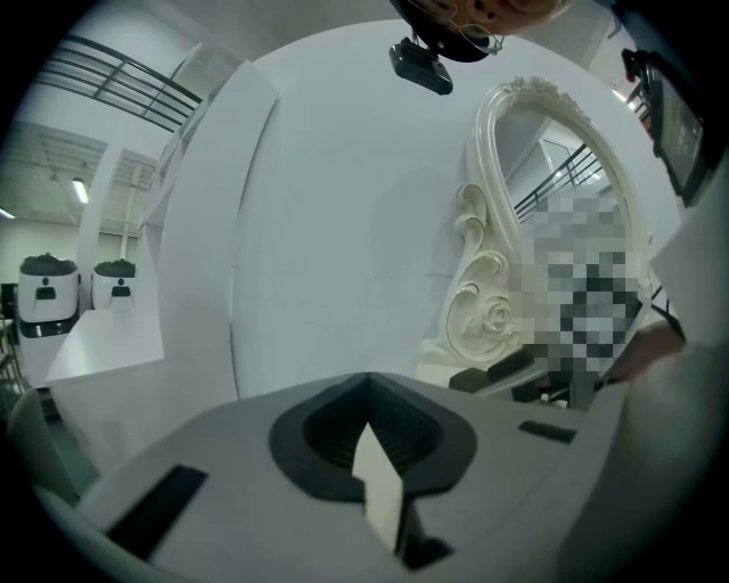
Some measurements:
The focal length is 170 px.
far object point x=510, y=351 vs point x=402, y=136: point x=402, y=136
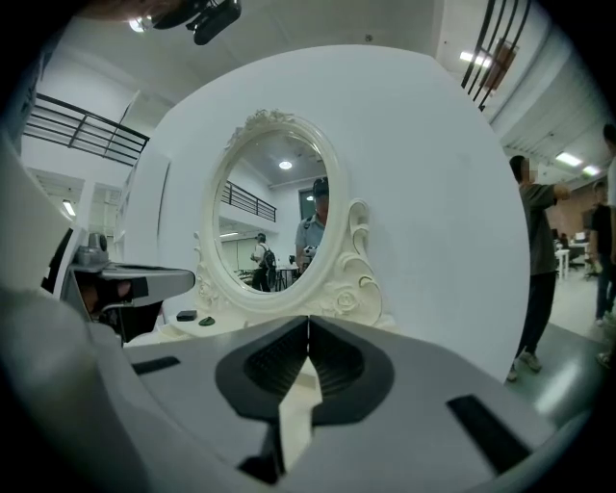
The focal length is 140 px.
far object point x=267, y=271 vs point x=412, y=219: point x=267, y=271
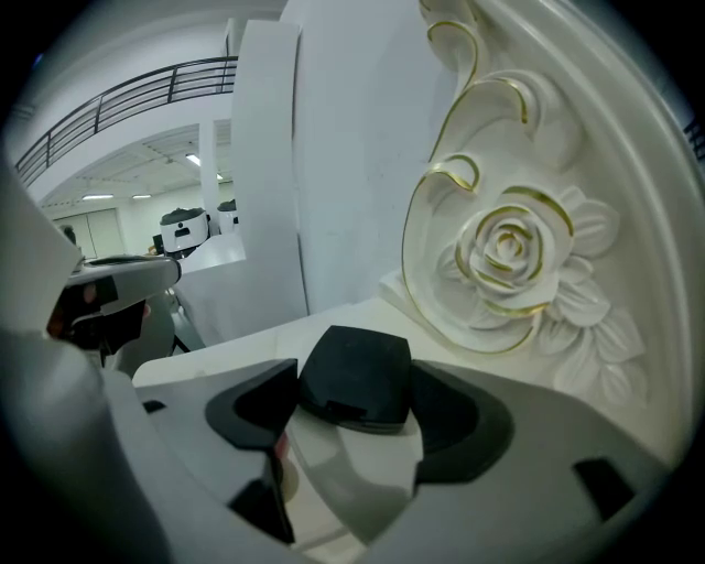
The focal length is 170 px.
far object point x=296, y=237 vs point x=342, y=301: point x=296, y=237
